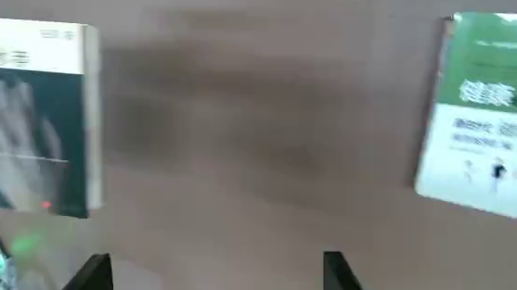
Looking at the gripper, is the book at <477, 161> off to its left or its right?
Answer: right
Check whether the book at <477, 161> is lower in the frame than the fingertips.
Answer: no
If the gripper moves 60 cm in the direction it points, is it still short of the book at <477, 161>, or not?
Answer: no
